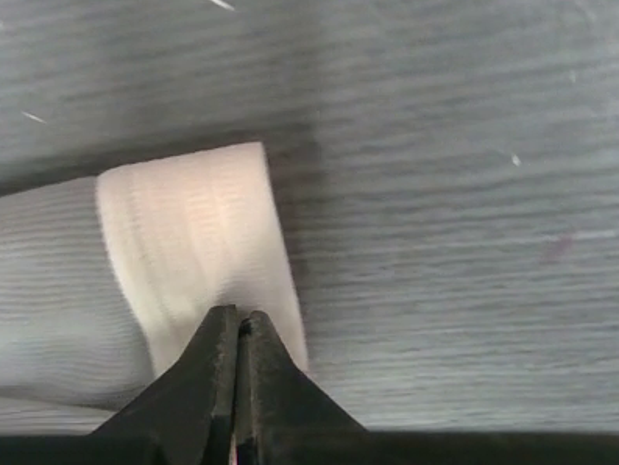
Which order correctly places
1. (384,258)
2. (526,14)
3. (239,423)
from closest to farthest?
1. (239,423)
2. (526,14)
3. (384,258)

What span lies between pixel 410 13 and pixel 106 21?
0.061 metres

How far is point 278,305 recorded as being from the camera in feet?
0.483

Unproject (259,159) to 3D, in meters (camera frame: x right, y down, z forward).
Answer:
(-0.011, -0.015, 0.139)

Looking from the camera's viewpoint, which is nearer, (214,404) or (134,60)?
(214,404)

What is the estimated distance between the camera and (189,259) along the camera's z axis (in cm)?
14.3

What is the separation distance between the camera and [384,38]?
0.134 meters

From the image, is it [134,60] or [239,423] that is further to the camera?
[134,60]

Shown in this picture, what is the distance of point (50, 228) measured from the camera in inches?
5.77

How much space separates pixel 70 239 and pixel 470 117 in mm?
89

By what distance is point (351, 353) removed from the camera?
167mm

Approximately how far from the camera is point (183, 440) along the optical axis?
0.076 m

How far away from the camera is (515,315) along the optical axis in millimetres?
158

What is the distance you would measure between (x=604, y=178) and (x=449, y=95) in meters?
0.036

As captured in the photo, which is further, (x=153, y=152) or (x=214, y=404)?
(x=153, y=152)

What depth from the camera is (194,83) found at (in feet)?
0.463

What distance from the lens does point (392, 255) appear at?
0.154m

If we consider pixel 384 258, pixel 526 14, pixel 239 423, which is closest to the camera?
pixel 239 423

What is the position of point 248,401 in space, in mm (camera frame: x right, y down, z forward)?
(-9, 23, 93)

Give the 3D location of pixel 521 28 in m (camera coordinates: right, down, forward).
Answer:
(0.039, -0.038, 0.131)

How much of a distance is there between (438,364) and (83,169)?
0.316 feet

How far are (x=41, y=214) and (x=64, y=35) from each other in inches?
1.56

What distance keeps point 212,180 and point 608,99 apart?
0.079m
